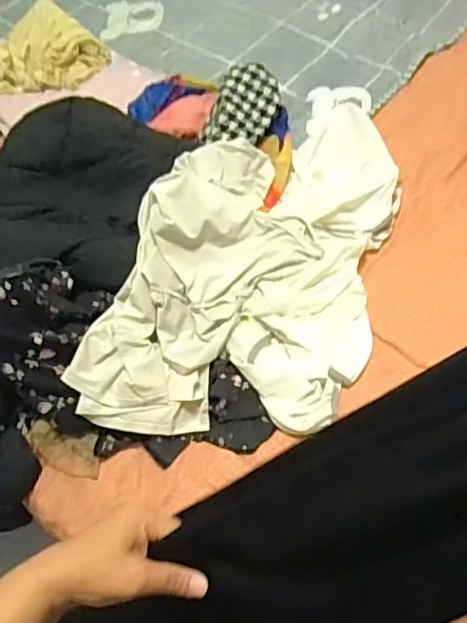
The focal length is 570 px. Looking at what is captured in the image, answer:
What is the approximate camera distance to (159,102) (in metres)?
1.140

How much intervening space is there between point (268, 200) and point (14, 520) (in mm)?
730

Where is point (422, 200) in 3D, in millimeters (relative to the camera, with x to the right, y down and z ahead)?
(369, -214, 1121)

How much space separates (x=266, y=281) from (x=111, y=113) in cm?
42.9

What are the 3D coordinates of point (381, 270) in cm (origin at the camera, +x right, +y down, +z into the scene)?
(27.1, -7.3, 103.7)

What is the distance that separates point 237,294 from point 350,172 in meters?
0.332

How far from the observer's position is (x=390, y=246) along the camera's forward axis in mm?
1063

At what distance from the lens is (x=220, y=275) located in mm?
923

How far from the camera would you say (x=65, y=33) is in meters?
1.228

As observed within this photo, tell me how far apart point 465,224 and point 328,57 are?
0.542 m

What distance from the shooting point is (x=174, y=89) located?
1.155 m

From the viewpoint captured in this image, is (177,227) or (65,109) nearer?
(177,227)

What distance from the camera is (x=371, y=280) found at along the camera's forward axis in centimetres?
102.6

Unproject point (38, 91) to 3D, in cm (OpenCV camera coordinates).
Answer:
(-38.0, -42.7, 121.8)

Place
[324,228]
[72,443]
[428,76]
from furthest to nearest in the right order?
[428,76] → [324,228] → [72,443]

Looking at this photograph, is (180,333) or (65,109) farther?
(65,109)

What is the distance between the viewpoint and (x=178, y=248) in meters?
0.921

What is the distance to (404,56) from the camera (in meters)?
1.328

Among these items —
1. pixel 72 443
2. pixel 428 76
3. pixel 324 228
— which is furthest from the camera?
pixel 428 76

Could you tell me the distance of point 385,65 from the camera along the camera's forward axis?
1.310 metres

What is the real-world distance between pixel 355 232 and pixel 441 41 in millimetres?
625

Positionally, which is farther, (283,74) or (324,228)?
(283,74)

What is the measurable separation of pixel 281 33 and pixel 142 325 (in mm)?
914
